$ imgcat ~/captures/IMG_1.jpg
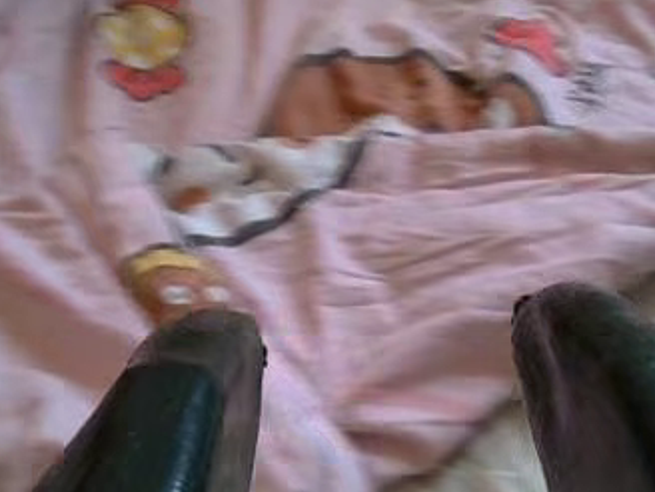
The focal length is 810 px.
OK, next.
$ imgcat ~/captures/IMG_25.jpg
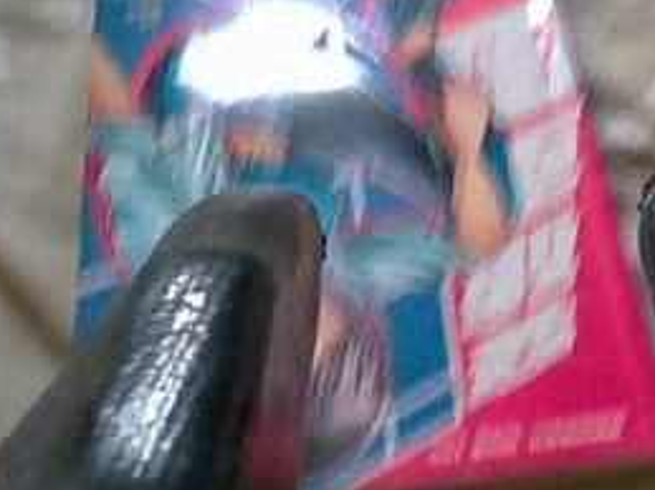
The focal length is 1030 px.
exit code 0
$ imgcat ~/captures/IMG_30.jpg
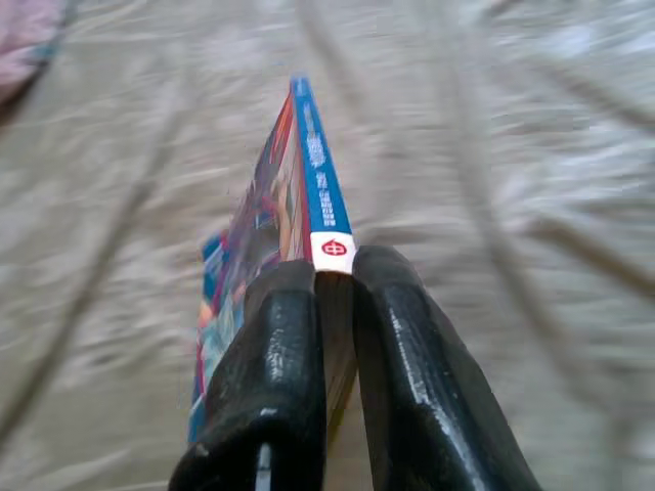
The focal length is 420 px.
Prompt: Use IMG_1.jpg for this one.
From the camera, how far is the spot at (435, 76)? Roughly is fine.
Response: 554 mm

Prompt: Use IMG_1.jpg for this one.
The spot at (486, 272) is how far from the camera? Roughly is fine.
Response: 401 mm

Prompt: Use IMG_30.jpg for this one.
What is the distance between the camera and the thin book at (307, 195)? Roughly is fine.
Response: 119 mm

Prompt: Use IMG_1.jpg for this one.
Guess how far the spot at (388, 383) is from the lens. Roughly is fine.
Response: 369 mm

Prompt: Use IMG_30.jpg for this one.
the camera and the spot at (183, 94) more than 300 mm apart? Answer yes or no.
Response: yes

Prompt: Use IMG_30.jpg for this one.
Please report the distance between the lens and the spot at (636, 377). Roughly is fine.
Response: 276 mm

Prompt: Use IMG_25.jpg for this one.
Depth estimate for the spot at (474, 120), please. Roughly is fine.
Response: 300 mm

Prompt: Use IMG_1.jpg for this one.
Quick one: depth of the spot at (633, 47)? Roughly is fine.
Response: 587 mm

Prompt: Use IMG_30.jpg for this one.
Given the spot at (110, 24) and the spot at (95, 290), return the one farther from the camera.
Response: the spot at (110, 24)

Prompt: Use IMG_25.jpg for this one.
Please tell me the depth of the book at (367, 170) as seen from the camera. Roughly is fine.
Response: 295 mm

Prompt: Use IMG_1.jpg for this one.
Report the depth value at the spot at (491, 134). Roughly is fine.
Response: 481 mm

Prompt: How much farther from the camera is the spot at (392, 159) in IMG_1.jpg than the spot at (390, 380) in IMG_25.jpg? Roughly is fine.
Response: 219 mm

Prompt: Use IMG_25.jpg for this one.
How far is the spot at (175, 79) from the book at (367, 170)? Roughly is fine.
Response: 68 mm

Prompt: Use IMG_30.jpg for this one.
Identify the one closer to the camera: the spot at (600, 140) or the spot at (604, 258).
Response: the spot at (604, 258)

